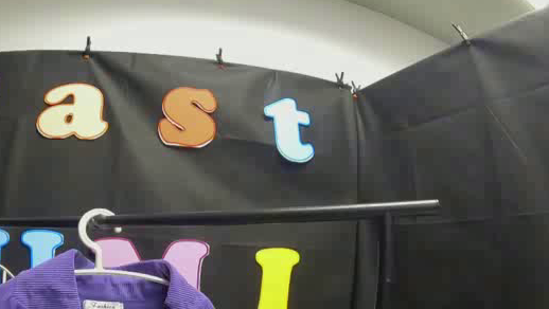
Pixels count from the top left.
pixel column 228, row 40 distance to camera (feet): 4.9
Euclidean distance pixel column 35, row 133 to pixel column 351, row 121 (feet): 4.0
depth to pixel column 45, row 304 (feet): 1.0
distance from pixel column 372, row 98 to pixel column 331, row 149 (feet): 1.3
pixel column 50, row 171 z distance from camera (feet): 2.7
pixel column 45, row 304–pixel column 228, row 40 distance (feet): 4.8
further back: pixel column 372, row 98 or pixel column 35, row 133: pixel column 372, row 98
